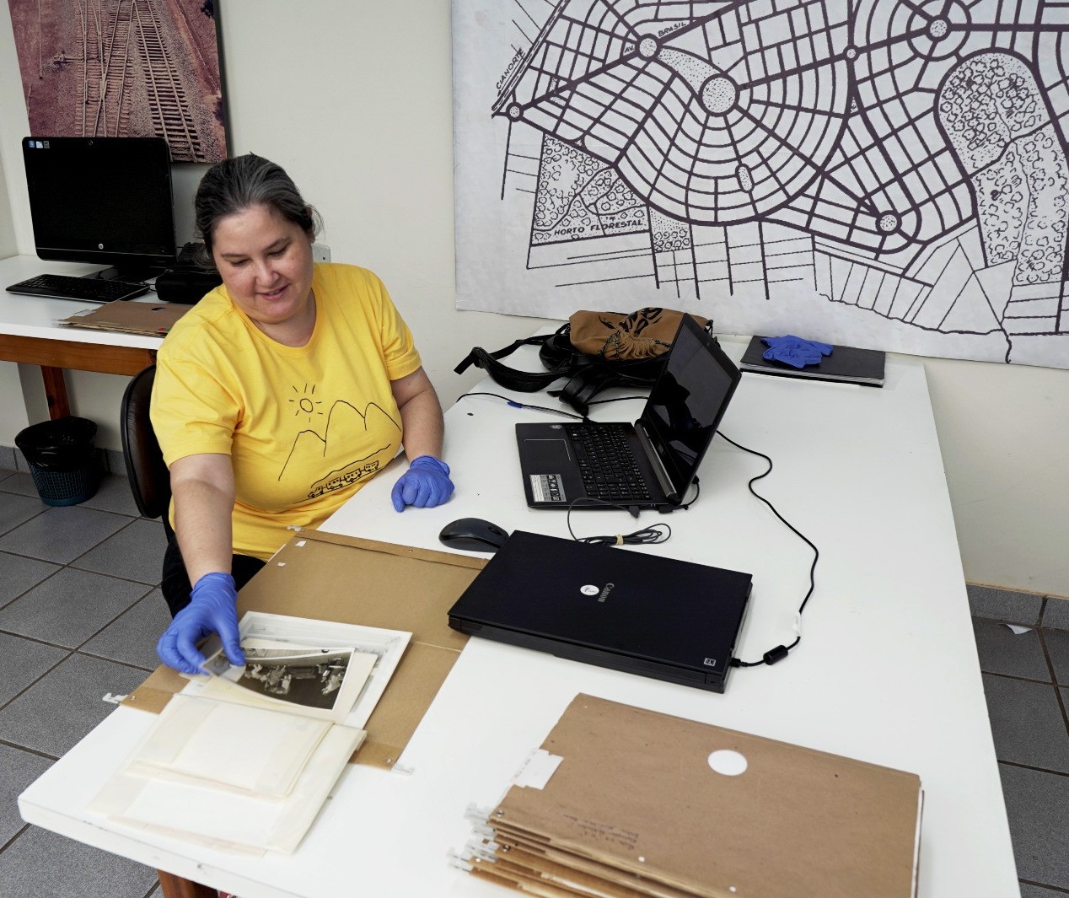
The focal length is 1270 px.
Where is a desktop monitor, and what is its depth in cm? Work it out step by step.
Position in the image: (103, 202)
Edges: (23, 147), (175, 252)
Span in pixels = sqrt((175 - 23)^2 + (252 - 147)^2) = 185 px
Physical span ≈ 49.1 cm
Depth = focal length * physical span / span in pixels = 1270 * 49.1 / 185 = 337.1 cm
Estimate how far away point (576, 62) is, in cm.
292.7
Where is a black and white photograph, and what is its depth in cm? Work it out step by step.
Position in the image: (298, 674)
Edges: (244, 673), (344, 677)
Span in pixels = sqrt((344 - 244)^2 + (677 - 673)^2) = 100 px
Physical span ≈ 13.8 cm
Depth = focal length * physical span / span in pixels = 1270 * 13.8 / 100 = 175.3 cm
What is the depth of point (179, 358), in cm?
211.8
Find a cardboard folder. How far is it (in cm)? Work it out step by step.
Position in the image: (360, 602)
Edges: (123, 701), (447, 618)
Span in pixels = sqrt((447 - 123)^2 + (701 - 618)^2) = 334 px
Physical span ≈ 49.7 cm
Depth = focal length * physical span / span in pixels = 1270 * 49.7 / 334 = 189.0 cm
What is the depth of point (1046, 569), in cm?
306.5
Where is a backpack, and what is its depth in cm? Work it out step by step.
Position in the image: (590, 354)
Edges: (458, 373), (710, 330)
Span in pixels = sqrt((710 - 458)^2 + (373 - 330)^2) = 256 px
Physical span ≈ 54.8 cm
Depth = focal length * physical span / span in pixels = 1270 * 54.8 / 256 = 271.9 cm
